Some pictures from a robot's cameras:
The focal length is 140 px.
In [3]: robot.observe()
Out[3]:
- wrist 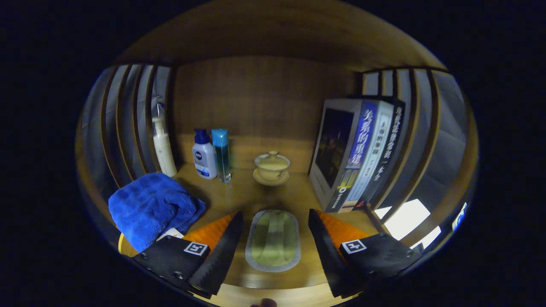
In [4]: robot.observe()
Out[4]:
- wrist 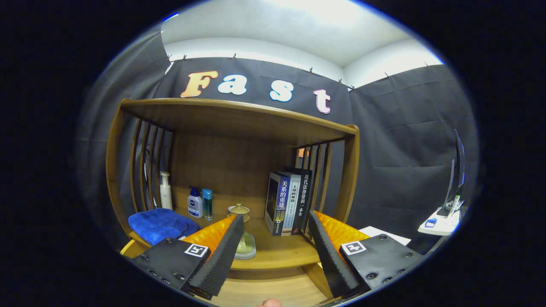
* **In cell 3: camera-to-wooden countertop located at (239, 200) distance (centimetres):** 27.1
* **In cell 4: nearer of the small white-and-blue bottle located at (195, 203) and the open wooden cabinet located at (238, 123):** open wooden cabinet
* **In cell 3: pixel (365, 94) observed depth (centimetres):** 26.8
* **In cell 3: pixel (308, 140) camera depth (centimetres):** 36.5
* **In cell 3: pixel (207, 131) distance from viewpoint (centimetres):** 34.9
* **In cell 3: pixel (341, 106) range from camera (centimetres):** 21.4
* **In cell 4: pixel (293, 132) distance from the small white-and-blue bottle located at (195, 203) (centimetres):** 43.2
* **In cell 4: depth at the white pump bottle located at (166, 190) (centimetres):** 37.6
